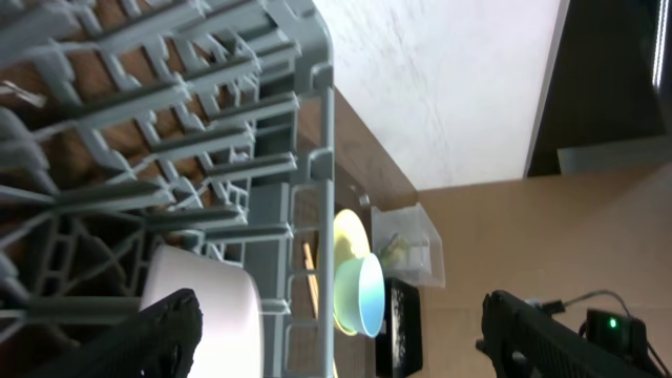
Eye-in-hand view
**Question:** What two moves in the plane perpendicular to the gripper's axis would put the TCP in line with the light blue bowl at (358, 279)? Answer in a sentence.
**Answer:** You'd move 2.7 cm to the right and 24.4 cm down.

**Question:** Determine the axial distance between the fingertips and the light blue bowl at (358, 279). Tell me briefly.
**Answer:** Roughly 29.3 cm ahead of the tips.

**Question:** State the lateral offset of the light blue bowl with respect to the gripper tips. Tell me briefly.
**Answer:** Probably 2.7 cm to the right.

